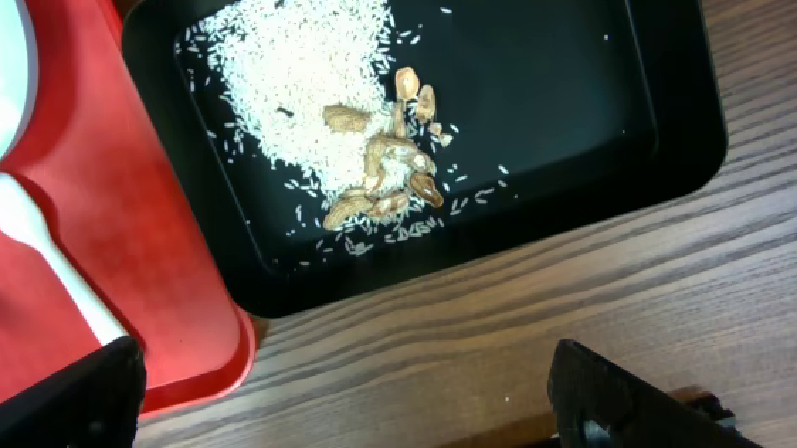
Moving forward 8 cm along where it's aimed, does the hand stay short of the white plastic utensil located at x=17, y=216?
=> yes
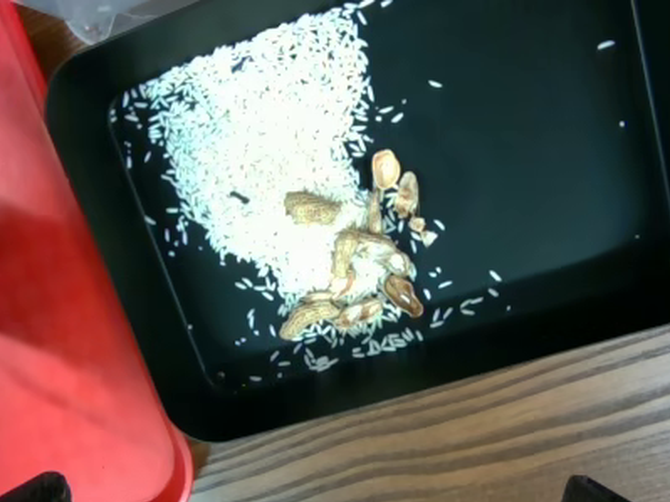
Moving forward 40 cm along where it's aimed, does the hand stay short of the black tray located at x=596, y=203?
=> no
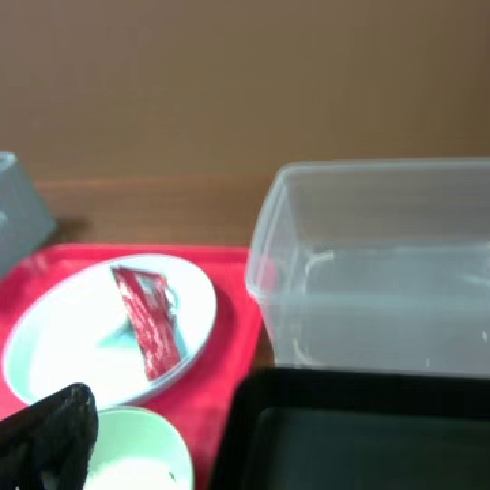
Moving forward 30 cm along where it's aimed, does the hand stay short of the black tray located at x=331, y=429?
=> no
